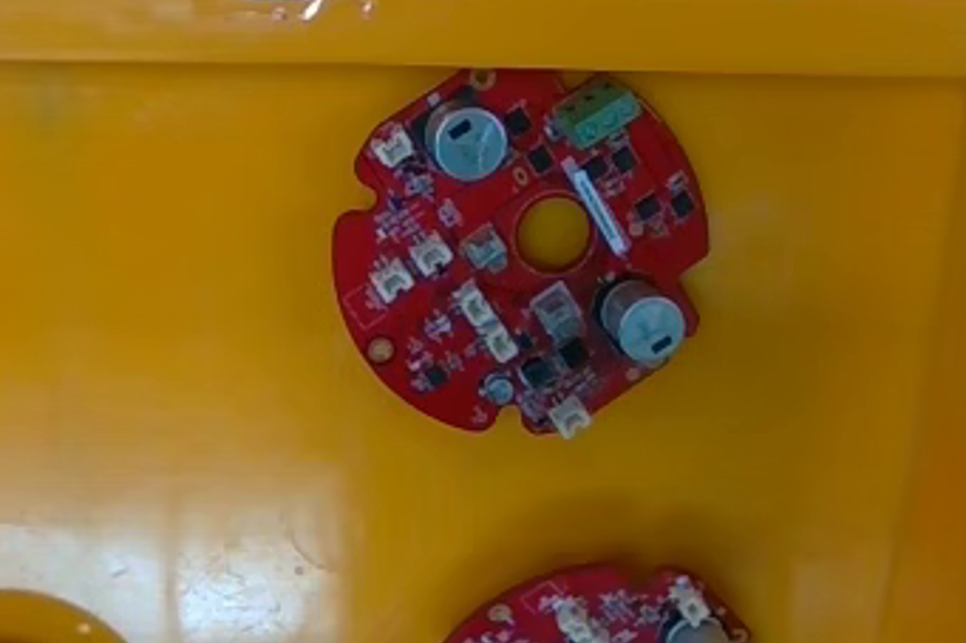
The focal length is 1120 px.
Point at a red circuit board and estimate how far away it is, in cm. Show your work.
Position in the image: (406, 281)
Endpoints: (336, 240), (695, 261)
Size in the image = √((695 − 336)² + (261 − 240)²) = 360 px
Physical size ≈ 8.8 cm
Depth = focal length × physical size / size in the image = 1120 × 8.8 / 360 = 27.4 cm
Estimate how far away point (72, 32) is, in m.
0.194
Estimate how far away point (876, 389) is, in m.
0.290
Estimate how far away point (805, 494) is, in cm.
29.9
